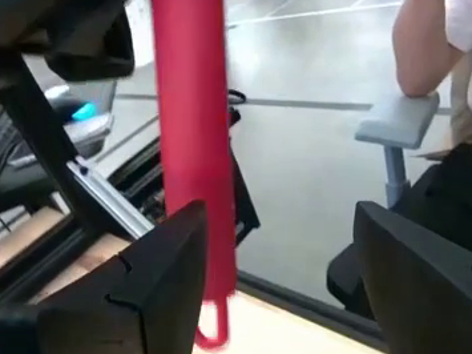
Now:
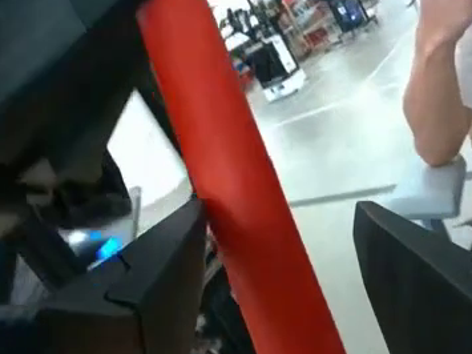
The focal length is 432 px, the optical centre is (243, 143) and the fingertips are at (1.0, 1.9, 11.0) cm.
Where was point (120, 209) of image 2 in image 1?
[115, 73]
